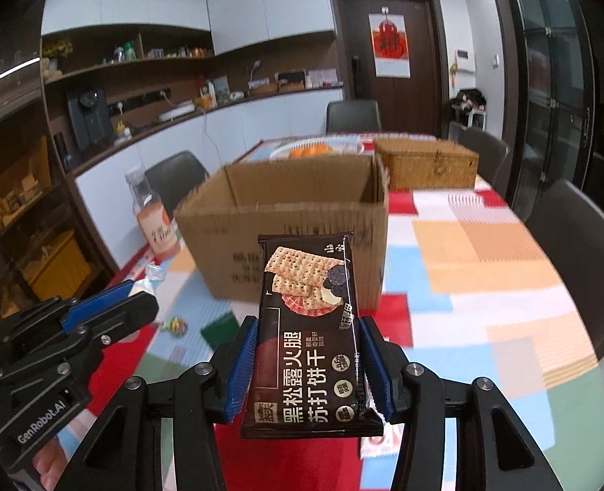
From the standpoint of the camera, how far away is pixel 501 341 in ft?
0.696

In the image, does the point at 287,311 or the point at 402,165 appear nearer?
the point at 287,311

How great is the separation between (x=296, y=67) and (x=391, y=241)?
2.145 meters

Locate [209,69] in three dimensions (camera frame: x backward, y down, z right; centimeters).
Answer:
(-189.8, -175.8, -93.0)

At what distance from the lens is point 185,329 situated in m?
0.307

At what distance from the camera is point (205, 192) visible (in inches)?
12.66

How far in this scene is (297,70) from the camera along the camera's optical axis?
183.2 centimetres

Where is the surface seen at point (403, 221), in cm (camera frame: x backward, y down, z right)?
(-44.4, -4.7, 19.2)

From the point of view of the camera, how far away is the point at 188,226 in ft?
0.857

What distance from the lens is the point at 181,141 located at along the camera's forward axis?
49.91 inches

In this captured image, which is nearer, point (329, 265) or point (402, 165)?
point (329, 265)

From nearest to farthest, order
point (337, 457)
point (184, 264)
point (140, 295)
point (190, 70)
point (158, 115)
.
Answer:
point (140, 295) < point (337, 457) < point (184, 264) < point (158, 115) < point (190, 70)

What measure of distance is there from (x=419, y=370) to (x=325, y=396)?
0.129 feet

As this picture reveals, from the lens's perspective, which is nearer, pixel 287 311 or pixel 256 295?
pixel 287 311

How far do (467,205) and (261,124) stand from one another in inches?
74.79

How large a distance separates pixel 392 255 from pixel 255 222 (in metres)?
0.232

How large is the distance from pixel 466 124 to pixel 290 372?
2.310 m

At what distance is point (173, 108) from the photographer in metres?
1.555

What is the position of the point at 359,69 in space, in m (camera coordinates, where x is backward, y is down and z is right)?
(-1.879, -1.669, 0.523)

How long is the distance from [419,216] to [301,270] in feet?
1.327

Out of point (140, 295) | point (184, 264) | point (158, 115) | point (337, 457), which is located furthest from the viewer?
point (158, 115)

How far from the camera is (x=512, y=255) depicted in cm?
31.9

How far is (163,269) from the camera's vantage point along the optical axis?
43.1 cm
